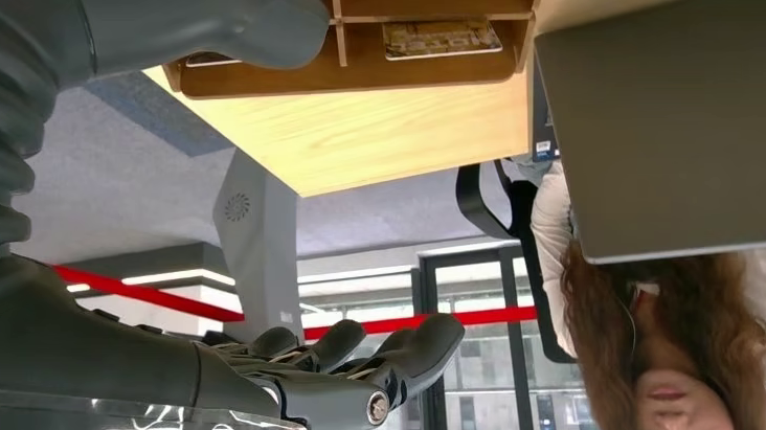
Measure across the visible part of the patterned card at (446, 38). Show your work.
Actual size ≈ 5.6 cm
Edges: (384, 42), (497, 36)
Apparent size = √((497 - 384)² + (42 - 36)²) = 113 px
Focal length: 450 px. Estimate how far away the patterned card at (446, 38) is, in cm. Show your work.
Depth = focal length × actual size / apparent size = 450 × 5.6 / 113 = 22.3 cm
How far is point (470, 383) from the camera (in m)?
3.844
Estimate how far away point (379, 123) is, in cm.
55.3
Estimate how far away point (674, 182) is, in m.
0.264
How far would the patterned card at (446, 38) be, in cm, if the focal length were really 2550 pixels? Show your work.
Depth = focal length × actual size / apparent size = 2550 × 5.6 / 113 = 126.4 cm
